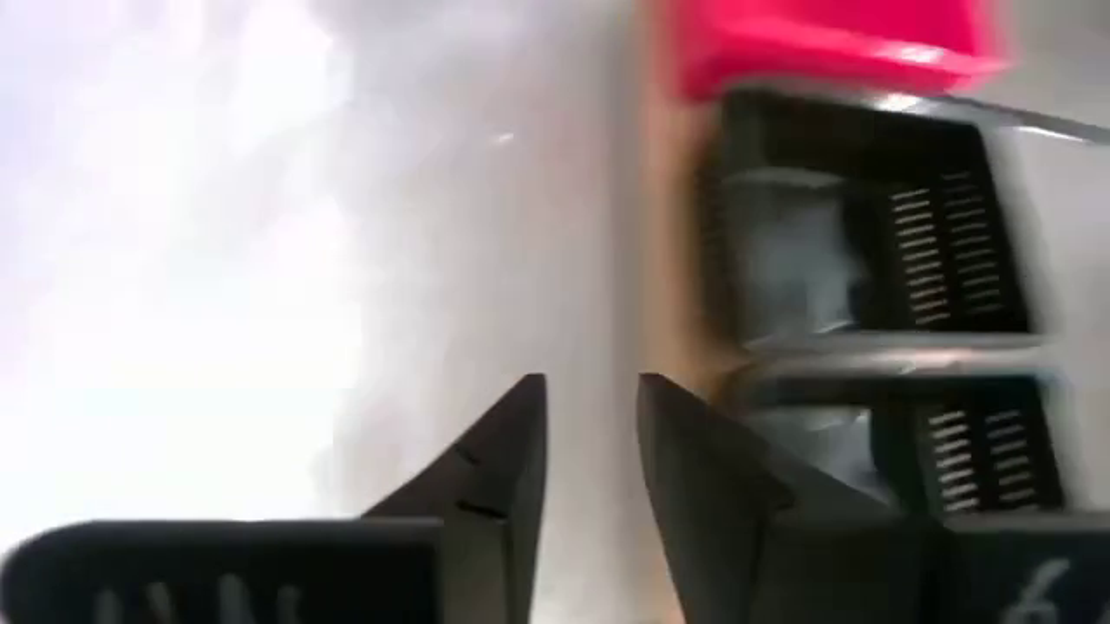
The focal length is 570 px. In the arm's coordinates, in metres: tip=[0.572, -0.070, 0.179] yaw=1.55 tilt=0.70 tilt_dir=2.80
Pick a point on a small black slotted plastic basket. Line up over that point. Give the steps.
Small black slotted plastic basket: at (850, 205)
Spot straight below the gripper: (483, 451)
Error right in the picture ≈ 0.184 m
Error up in the picture ≈ 0.128 m
Picture right, in the arm's axes = (cos(yaw), sin(yaw)) = (cos(1.55), sin(1.55)) = (0.021, 1.000)
Picture up, in the arm's axes = (-sin(yaw), cos(yaw)) = (-1.000, 0.021)
Move = error right * picture right + error up * picture up = 0.184 * (0.021, 1.000) + 0.128 * (-1.000, 0.021) = (-0.124, 0.187) m
New position = tip + move = (0.572, -0.070) + (-0.124, 0.187) = (0.448, 0.117) m
Distance to move = sqrt((-0.124)^2 + 0.187^2) = 0.224 m
Lined up before the move (within 0.02 m)? 0.224 >= 0.02, so no
